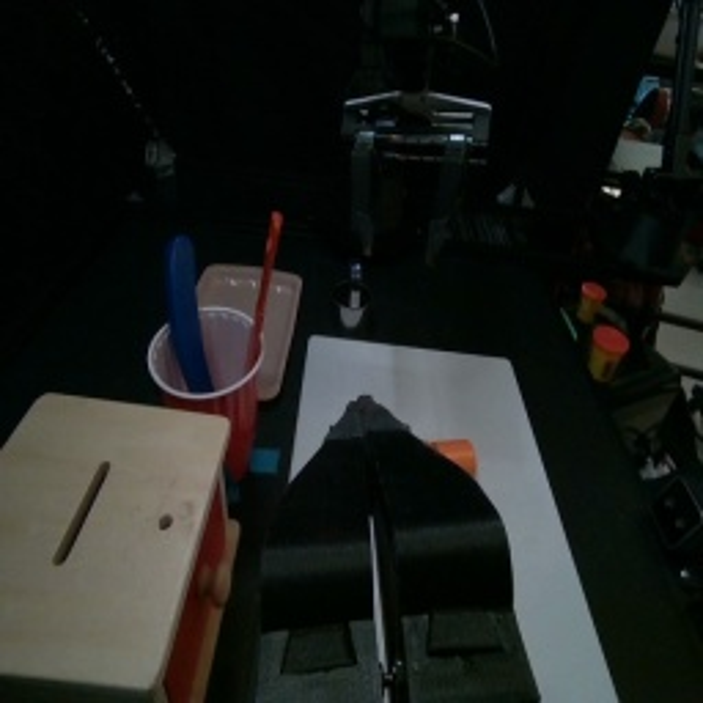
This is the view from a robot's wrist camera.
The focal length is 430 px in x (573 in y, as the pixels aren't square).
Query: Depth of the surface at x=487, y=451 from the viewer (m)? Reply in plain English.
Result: Measured from the camera, the surface at x=487, y=451 is 0.471 m away.
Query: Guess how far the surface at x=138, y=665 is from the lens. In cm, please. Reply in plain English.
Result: Looking through the camera, the surface at x=138, y=665 is about 21.4 cm away.
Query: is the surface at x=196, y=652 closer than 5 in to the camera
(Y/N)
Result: N
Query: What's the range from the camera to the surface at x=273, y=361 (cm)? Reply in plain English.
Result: From the lens, the surface at x=273, y=361 is about 52.3 cm away.
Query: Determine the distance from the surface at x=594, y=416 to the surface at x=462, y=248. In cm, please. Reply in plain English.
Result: The segment joining the surface at x=594, y=416 and the surface at x=462, y=248 has a length of 31.0 cm.
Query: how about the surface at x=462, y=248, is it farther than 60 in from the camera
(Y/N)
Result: N
